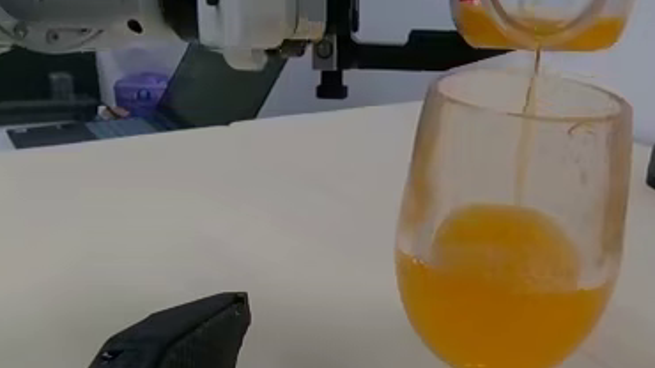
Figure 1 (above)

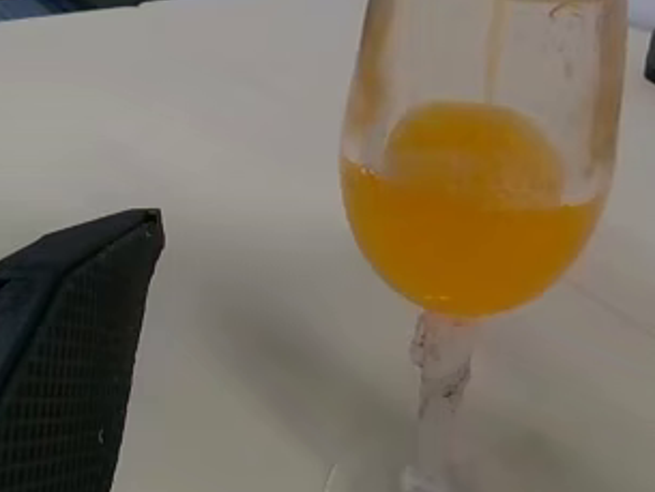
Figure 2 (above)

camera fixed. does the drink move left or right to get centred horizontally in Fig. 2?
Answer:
left
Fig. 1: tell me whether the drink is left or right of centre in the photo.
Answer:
right
